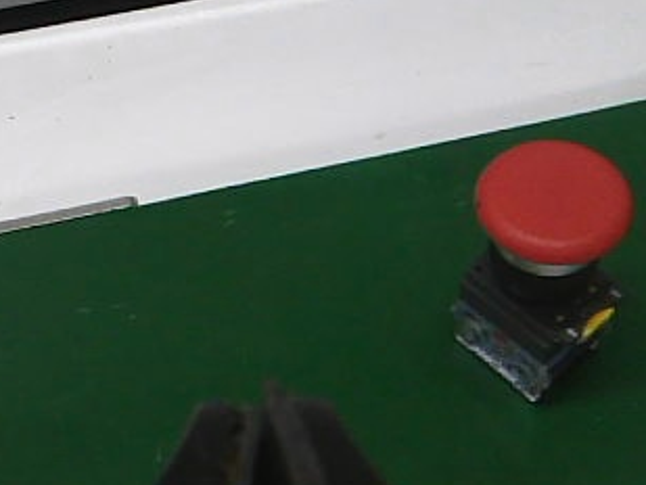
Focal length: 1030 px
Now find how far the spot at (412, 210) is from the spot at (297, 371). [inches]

2.9 inches

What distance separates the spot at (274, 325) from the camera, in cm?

33.6 centimeters

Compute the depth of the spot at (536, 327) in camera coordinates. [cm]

29.2 centimeters

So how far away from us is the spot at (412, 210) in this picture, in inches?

14.1 inches

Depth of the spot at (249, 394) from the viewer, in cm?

32.2 centimeters

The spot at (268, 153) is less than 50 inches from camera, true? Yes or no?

Yes

